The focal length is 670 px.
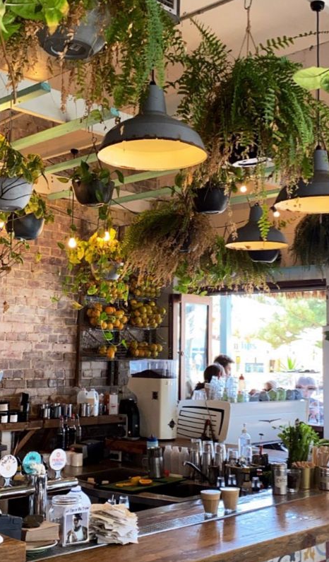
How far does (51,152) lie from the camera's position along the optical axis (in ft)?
18.6

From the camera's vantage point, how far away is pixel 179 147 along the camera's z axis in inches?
90.3

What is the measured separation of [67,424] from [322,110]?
4.25 m

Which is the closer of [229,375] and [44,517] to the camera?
[44,517]

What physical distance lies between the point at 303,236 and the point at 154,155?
9.56 feet

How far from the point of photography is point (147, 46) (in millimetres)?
2092

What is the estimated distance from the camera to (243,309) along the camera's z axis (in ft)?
29.0

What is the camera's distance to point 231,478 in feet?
11.5

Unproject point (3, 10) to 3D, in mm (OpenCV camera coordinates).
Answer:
(-262, -438, 1085)

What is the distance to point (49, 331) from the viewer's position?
6.47 metres

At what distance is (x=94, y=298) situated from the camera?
6.70 meters

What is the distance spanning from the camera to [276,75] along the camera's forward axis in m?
2.43

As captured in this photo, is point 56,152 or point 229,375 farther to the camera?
point 229,375

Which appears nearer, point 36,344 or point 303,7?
point 303,7

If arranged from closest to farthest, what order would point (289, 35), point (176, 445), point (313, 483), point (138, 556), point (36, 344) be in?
point (138, 556) < point (313, 483) < point (289, 35) < point (176, 445) < point (36, 344)

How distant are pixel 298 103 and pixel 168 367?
5.28 metres

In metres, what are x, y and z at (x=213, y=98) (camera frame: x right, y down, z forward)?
(0.18, -0.69, 2.54)

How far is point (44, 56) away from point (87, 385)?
4444mm

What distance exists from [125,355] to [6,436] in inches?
64.2

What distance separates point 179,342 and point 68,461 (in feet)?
8.98

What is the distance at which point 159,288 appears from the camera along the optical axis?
688 cm

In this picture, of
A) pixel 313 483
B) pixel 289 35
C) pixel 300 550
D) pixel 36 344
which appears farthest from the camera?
pixel 36 344

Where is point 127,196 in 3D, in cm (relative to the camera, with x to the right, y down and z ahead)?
(-31, -70, 561)
